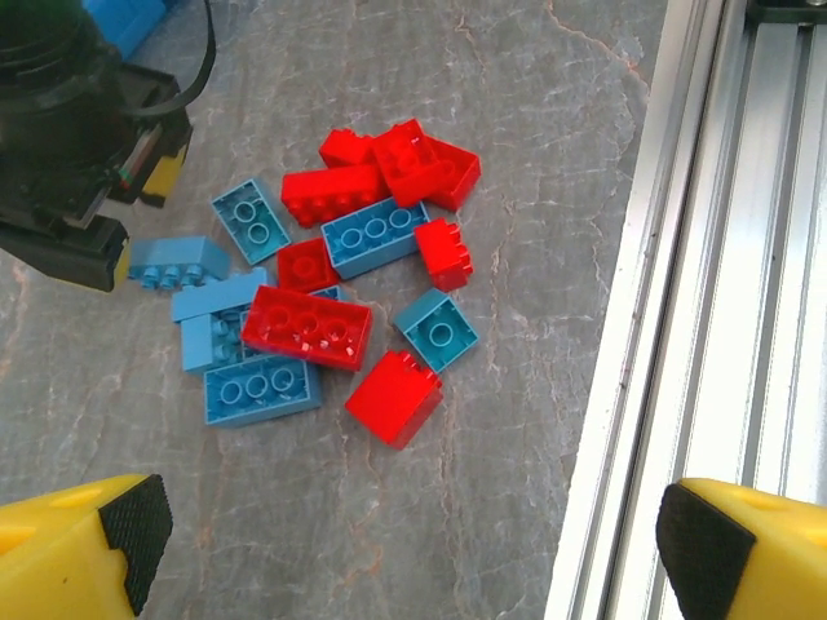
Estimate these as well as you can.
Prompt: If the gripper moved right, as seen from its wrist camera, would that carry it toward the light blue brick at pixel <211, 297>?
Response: No.

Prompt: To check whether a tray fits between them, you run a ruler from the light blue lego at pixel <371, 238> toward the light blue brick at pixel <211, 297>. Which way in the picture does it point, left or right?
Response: Left.

